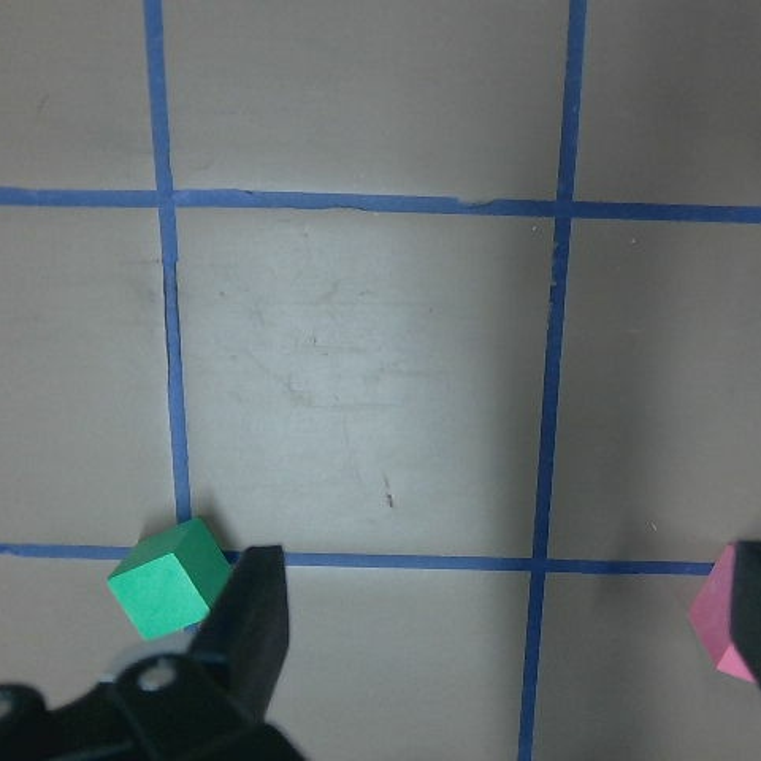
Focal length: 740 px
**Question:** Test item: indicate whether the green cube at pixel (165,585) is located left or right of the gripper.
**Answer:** left

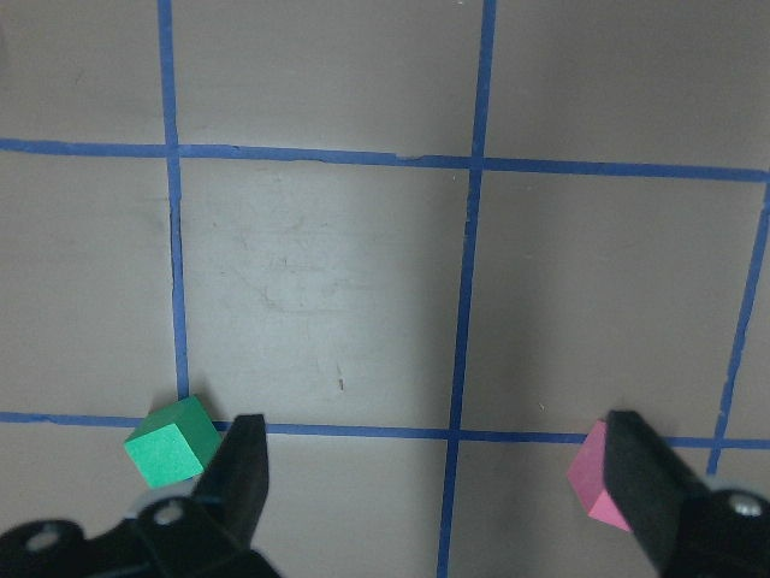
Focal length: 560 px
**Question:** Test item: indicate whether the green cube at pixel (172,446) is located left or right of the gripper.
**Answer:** left

